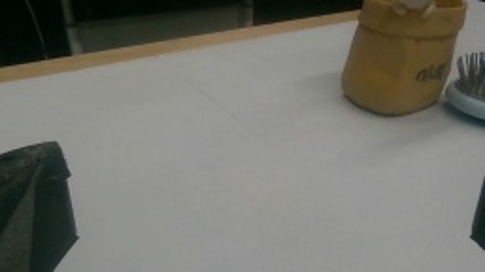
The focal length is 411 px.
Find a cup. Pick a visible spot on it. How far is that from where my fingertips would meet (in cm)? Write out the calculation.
Where the fingertips would meet: at (271, 166), depth ≈ 10.8 cm
Cup: at (404, 49), depth ≈ 28.6 cm
Forward = object depth − fingertip depth = 28.6 − 10.8 = 17.8 cm
Right of the fingertips ≈ 10.1 cm
Down from the fingertips ≈ -8.9 cm
Straight-line distance = √(forward² + right² + down²) = √(17.8² + 10.1² + (-8.9)²) = 22.3 cm
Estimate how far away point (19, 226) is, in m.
0.068
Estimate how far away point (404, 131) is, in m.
0.298
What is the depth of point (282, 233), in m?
0.208
